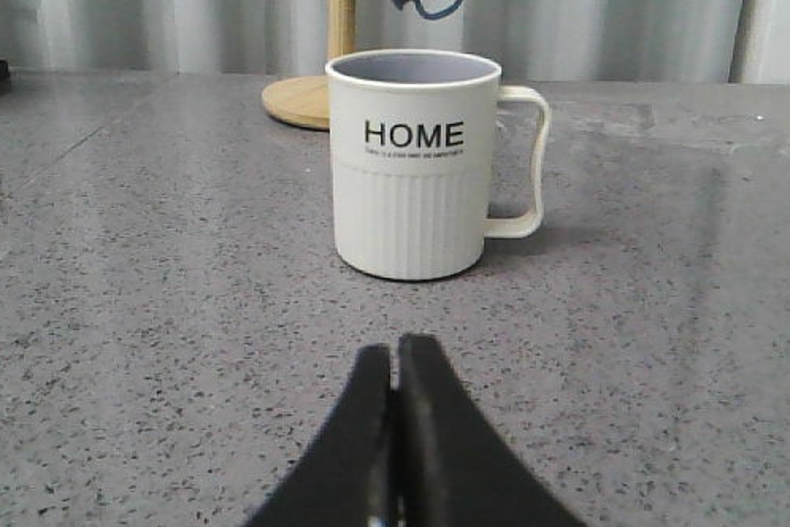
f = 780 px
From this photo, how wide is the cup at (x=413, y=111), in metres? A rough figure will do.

Somewhere near 0.10 m.

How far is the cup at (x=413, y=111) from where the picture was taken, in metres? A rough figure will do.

0.34 m or so.

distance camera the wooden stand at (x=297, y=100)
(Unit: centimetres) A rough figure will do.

Maybe 63 cm.

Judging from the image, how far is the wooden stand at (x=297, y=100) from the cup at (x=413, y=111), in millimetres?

About 306 mm.

